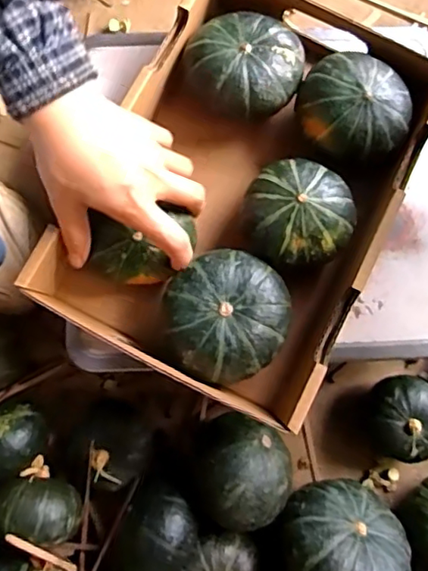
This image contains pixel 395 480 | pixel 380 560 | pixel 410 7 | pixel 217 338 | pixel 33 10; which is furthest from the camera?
pixel 410 7

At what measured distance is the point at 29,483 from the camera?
49.3cm

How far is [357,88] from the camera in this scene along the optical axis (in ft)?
1.38

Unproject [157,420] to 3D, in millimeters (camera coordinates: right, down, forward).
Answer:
(-51, 122, 552)

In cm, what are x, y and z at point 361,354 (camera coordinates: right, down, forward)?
(11.9, 5.3, 47.1)

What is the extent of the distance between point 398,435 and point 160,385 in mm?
215

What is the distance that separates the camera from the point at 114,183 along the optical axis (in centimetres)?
37.2

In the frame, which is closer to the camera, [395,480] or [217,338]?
[217,338]

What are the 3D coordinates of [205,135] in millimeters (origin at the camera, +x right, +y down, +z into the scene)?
(-7, -131, 483)

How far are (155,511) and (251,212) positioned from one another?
24.5 centimetres

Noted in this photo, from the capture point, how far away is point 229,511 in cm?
46.8

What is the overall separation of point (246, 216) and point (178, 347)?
0.11 m

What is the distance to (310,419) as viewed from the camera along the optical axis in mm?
548

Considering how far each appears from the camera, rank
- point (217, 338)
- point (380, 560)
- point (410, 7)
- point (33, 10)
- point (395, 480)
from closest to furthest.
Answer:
1. point (33, 10)
2. point (217, 338)
3. point (380, 560)
4. point (395, 480)
5. point (410, 7)

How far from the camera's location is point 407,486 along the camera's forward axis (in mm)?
541

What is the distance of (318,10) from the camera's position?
17.19 inches

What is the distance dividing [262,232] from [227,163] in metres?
0.09

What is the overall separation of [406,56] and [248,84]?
129 millimetres

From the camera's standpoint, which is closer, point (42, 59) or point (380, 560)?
point (42, 59)

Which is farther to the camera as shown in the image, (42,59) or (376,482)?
(376,482)

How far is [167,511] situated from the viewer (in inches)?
18.74

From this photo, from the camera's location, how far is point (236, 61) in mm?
428

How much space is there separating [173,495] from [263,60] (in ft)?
1.16
